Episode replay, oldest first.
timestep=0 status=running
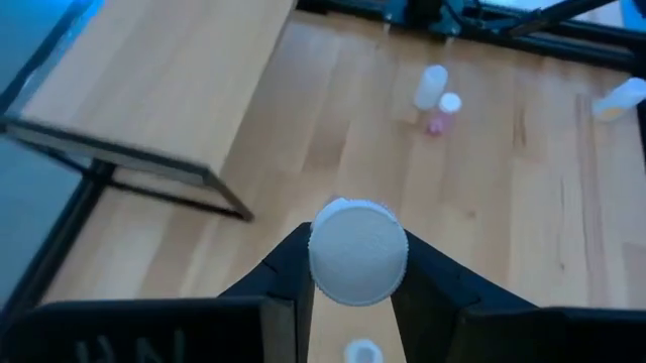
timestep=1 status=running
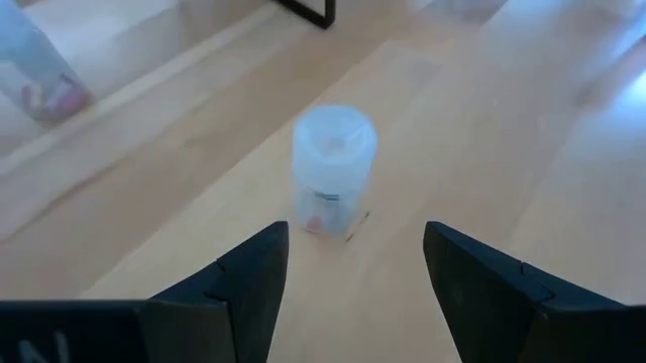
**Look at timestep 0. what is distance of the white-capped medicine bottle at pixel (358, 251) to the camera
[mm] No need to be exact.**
Somewhere near 86 mm.

